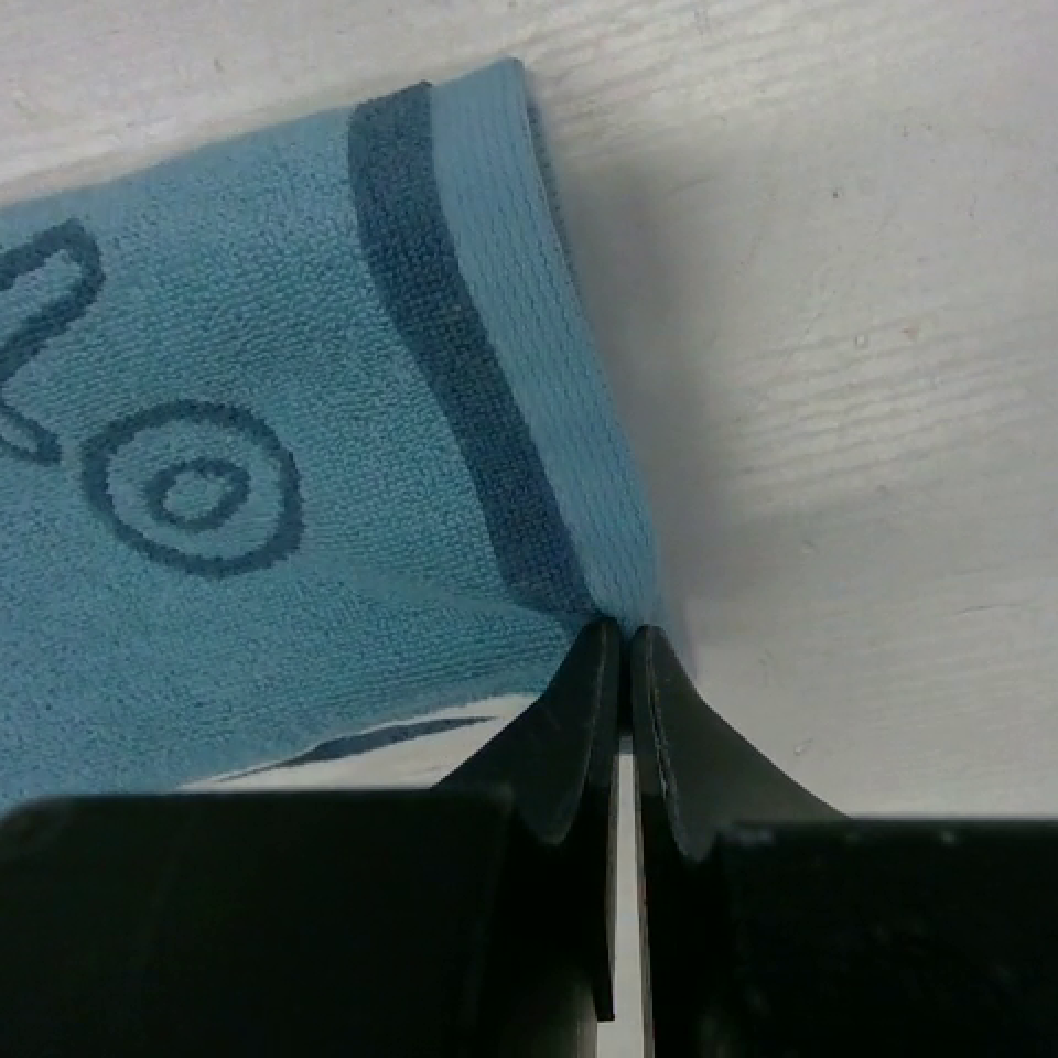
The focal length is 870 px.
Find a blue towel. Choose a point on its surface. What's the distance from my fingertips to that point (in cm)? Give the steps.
Where the fingertips would meet: pixel (626, 647), depth ≈ 14.9 cm
Blue towel: pixel (276, 479), depth ≈ 15.7 cm
Forward = object depth - fingertip depth = 15.7 - 14.9 = 0.8 cm
Right of the fingertips ≈ -6.4 cm
Down from the fingertips ≈ -2.9 cm
Distance = √(forward² + right² + down²) = √(0.8² + (-6.4)² + (-2.9)²) = 7.1 cm
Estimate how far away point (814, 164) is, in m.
0.144
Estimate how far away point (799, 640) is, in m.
0.179
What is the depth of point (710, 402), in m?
0.160
